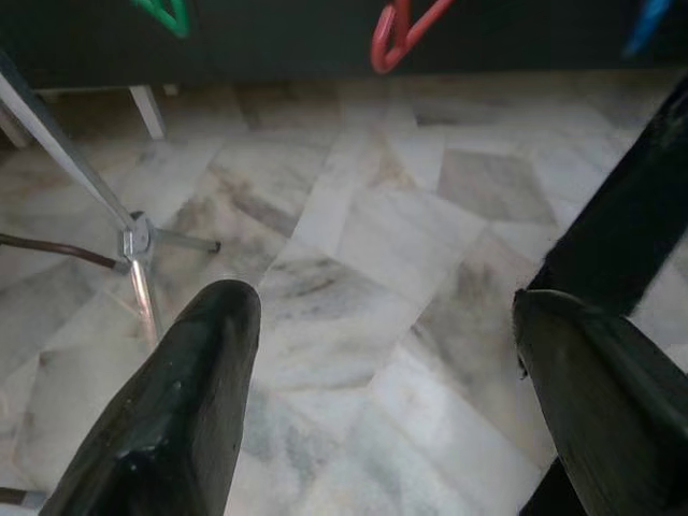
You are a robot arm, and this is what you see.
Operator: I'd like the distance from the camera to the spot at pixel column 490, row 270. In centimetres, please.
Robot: around 93.6 centimetres
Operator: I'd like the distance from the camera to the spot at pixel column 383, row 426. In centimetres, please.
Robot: around 73.4 centimetres
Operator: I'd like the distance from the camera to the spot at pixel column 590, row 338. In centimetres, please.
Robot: around 7.4 centimetres
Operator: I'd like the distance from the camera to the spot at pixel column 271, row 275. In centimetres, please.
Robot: around 93.0 centimetres
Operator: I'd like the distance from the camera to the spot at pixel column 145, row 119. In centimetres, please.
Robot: around 118.5 centimetres
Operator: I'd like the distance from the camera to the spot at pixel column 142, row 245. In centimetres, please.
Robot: around 64.7 centimetres
